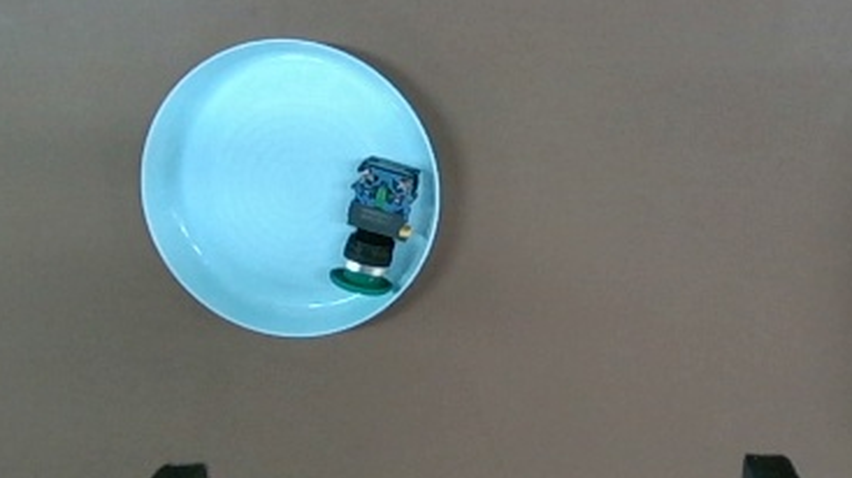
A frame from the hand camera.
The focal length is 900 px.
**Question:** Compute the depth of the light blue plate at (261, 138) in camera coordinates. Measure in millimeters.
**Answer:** 557 mm.

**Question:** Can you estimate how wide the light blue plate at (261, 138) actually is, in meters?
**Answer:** 0.181 m.

